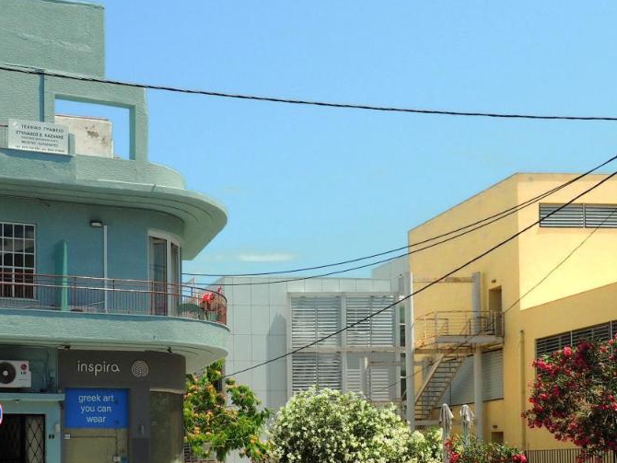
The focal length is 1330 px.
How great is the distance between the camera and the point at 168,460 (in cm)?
2922

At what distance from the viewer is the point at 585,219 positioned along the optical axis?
164 feet

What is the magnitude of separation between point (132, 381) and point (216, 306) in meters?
3.48

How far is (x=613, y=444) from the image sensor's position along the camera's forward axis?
1235 inches

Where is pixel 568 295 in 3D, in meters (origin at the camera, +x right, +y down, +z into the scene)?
(9.35, 2.28, 48.01)

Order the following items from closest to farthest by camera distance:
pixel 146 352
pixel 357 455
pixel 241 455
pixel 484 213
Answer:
pixel 146 352 → pixel 357 455 → pixel 484 213 → pixel 241 455

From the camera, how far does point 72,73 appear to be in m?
29.0

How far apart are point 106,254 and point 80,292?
103 cm

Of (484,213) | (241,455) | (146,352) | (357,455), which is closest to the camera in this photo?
(146,352)

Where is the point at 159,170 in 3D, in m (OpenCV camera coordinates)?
(-3.26, -1.33, 29.03)

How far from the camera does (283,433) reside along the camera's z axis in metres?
46.7

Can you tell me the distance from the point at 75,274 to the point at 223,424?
37.6m

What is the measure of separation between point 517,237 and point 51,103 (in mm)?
24061

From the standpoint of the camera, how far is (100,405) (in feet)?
93.0

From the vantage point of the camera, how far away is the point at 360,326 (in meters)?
72.6

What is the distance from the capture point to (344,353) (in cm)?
7256

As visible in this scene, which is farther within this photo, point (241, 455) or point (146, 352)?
point (241, 455)

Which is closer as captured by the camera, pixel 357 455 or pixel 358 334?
pixel 357 455

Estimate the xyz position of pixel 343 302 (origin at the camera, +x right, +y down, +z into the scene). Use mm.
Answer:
(1948, 3903, 73227)

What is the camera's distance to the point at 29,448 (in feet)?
90.5

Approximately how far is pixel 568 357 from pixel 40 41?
1464 centimetres

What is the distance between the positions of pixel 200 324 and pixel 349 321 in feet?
144
